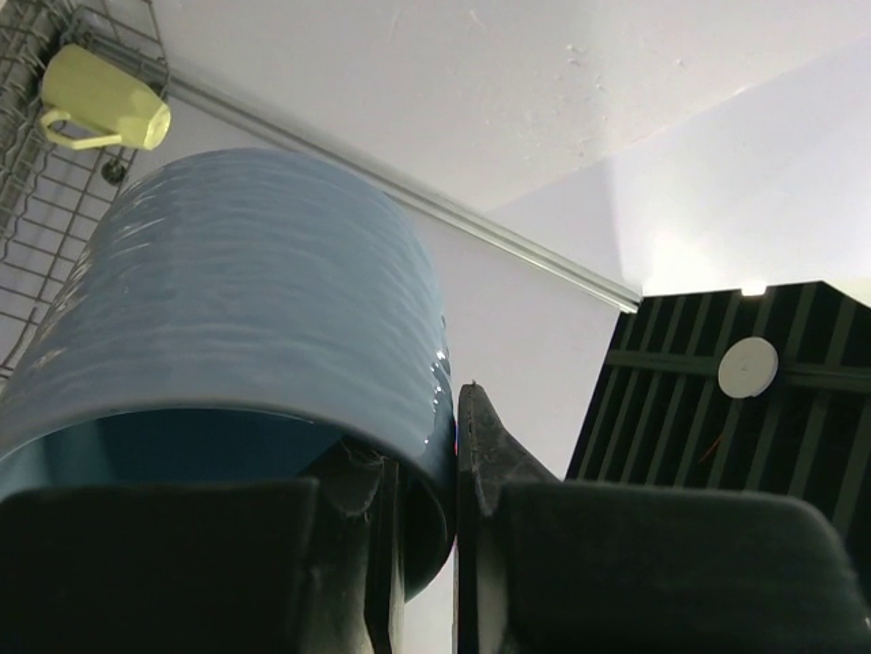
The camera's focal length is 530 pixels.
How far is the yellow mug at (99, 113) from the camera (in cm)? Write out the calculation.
Actual span ≈ 10.0 cm
Edges: (82, 149), (121, 71)
Span in the image = sqrt((121 - 82)^2 + (149 - 71)^2) = 87 px
Depth = focal length * actual span / span in the image = 530 * 10.0 / 87 = 60.9 cm
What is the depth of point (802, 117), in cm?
41.3
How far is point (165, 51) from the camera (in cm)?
66.5
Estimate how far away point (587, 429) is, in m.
2.742
